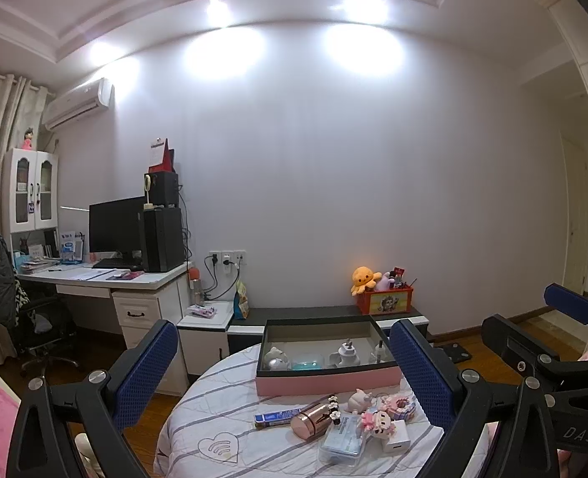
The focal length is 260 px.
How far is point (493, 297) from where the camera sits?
5.472 feet

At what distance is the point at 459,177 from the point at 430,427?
5.939 feet

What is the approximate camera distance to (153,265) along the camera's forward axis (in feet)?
4.14

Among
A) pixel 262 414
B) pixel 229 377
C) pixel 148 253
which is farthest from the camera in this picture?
pixel 148 253

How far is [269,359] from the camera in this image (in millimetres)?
457

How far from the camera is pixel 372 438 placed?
0.28m

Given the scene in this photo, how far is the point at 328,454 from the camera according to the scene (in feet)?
0.80

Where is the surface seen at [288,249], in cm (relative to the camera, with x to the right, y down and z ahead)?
(-3.4, 6.2, 159.9)

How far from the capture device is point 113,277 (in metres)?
1.15

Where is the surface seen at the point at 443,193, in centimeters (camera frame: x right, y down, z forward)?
(106.1, -32.5, 158.4)

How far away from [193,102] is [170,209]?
79.8 cm

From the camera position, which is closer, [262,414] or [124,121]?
[262,414]

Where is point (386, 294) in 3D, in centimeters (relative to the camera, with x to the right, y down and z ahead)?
(54.4, 32.4, 141.7)

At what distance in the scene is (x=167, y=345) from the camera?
9.1cm

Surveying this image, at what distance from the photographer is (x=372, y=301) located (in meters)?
1.42

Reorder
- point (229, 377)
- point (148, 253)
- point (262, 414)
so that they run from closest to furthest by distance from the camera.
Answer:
1. point (262, 414)
2. point (229, 377)
3. point (148, 253)

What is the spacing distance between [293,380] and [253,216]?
49.77 inches

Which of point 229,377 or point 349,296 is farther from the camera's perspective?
point 349,296

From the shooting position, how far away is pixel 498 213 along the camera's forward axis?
160.1 cm

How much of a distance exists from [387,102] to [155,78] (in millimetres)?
1728

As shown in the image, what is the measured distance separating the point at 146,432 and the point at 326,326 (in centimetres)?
110.3

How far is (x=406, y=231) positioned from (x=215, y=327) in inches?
51.81
